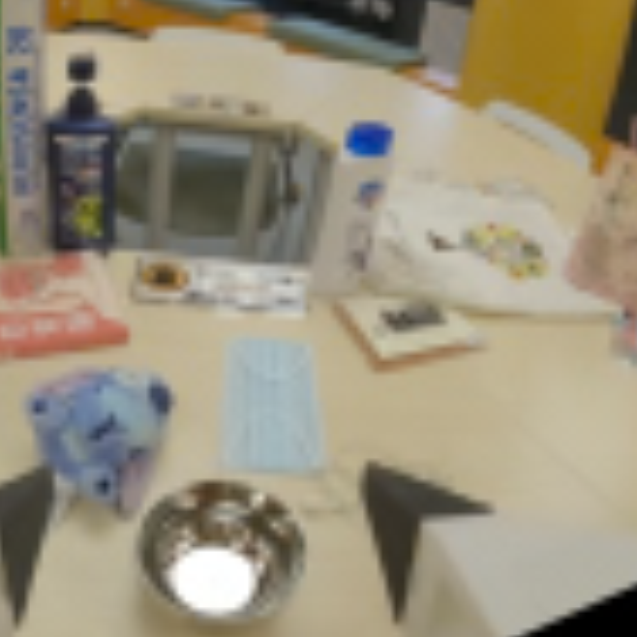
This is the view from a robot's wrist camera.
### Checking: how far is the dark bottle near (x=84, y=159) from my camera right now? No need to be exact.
The dark bottle near (x=84, y=159) sits about 582 millimeters away.

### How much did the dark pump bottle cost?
The photo doesn't show any way to tell what it cost.

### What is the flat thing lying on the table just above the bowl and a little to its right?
It's a light blue face mask.

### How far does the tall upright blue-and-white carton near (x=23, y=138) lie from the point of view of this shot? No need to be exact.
550 millimeters from the camera.

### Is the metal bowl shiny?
Yes, it's shiny.

